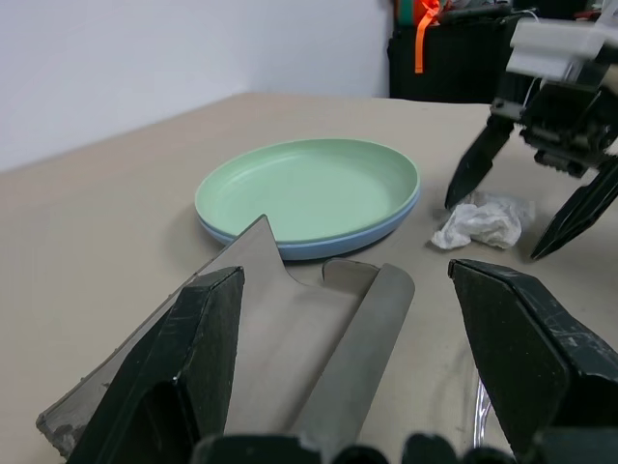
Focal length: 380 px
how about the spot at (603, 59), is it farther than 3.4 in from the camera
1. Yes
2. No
1
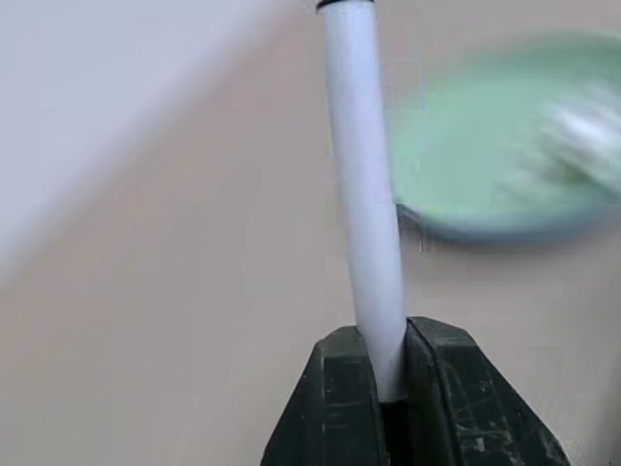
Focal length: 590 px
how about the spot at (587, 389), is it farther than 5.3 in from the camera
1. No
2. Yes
2
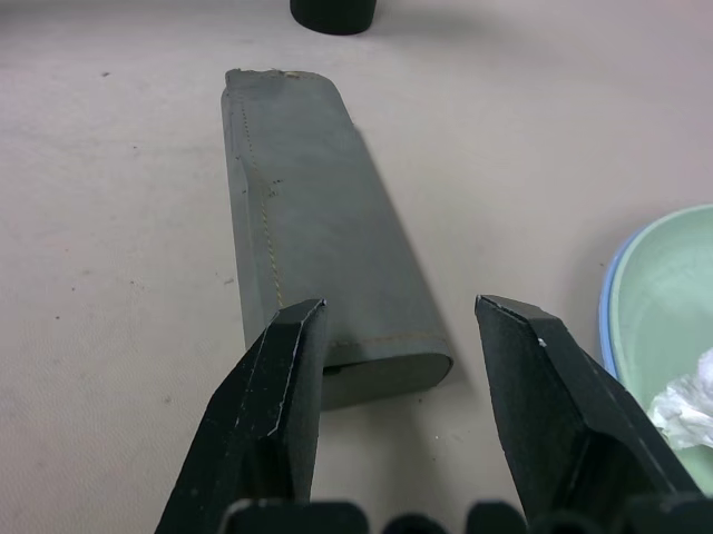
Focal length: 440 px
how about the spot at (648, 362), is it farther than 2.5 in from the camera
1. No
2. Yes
2
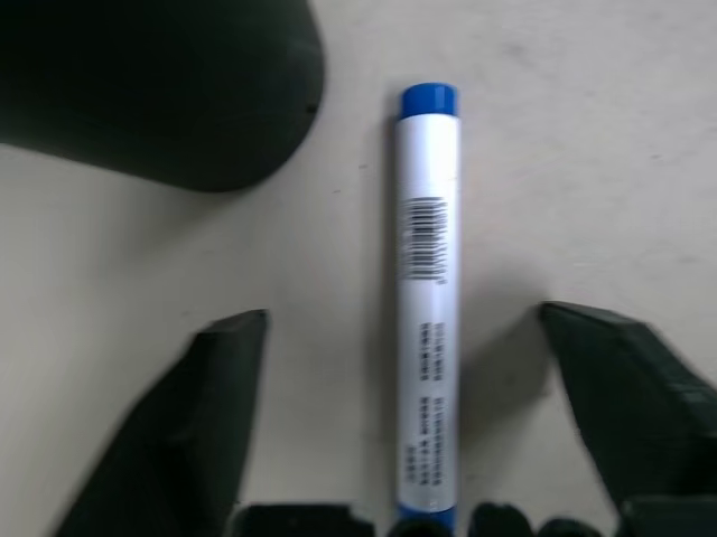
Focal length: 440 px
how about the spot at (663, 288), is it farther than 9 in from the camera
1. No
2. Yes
1
